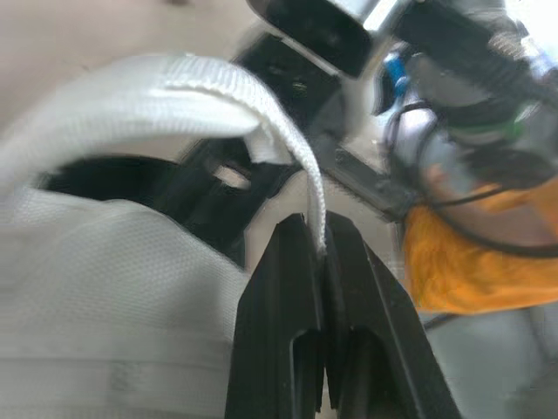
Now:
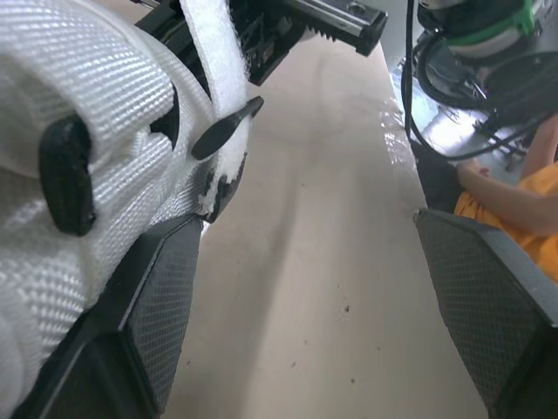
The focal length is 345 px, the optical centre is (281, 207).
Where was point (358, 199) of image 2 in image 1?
hidden
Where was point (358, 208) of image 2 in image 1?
hidden
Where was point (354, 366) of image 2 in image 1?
out of view
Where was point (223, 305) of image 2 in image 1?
out of view
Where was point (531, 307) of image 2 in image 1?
on the gripper
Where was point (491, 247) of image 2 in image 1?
on the gripper
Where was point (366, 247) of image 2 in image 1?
hidden
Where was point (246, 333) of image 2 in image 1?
out of view
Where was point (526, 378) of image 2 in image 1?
on the gripper
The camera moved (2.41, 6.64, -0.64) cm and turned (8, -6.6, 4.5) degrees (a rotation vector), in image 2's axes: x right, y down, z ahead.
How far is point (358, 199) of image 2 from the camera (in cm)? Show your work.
Match in image 1: hidden, so can't triangulate
Depth ≈ 20.7 cm
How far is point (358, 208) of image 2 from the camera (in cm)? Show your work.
Match in image 1: hidden, so can't triangulate
Depth ≈ 20.0 cm
